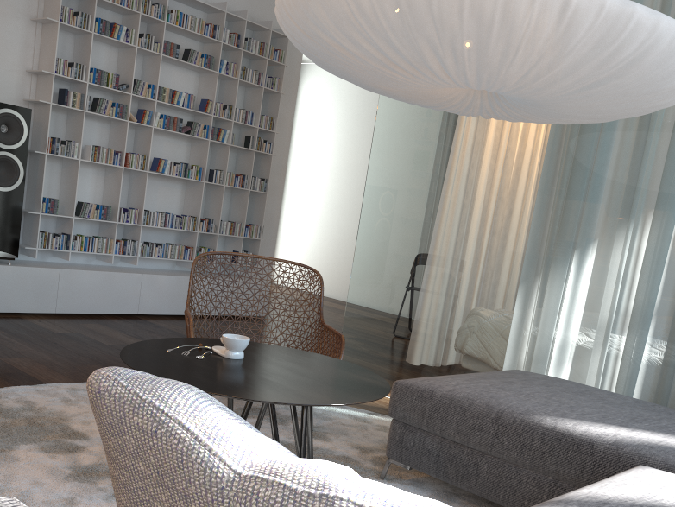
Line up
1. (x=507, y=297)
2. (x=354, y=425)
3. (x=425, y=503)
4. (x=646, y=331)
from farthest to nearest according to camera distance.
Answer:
(x=507, y=297) → (x=354, y=425) → (x=646, y=331) → (x=425, y=503)

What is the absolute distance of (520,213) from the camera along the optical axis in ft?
12.7

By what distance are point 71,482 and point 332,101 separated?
749 centimetres

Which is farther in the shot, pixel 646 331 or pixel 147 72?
pixel 147 72

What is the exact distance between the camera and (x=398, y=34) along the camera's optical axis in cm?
222

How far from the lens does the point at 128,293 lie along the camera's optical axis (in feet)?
18.6

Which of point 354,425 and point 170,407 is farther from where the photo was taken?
point 354,425

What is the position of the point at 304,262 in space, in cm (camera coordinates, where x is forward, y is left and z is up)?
(955, 41, -11)

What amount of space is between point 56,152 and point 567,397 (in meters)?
3.90

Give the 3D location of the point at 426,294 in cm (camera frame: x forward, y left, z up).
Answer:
(422, -50, -22)

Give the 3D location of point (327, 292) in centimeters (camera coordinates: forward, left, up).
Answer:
(925, 12, -47)

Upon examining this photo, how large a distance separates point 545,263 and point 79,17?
3.53 metres

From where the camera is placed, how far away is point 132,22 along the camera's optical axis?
223 inches

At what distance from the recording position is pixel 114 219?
224 inches

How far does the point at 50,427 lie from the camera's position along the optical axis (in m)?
2.94

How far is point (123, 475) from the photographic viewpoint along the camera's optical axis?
1.93 ft

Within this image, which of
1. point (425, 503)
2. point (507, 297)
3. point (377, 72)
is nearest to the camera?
point (425, 503)

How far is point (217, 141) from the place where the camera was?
6.27 metres

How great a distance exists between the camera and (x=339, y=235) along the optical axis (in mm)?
9186

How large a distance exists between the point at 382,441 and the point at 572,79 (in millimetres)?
1829

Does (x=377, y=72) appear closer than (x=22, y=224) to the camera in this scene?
Yes

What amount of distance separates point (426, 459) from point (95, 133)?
397 cm

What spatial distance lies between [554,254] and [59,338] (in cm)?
291
